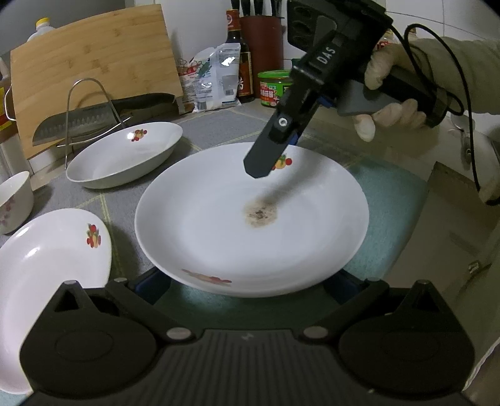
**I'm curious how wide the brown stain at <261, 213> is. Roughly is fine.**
Somewhere near 0.03 m.

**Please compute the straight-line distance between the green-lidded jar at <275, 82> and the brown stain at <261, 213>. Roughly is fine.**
Approximately 0.36 m.

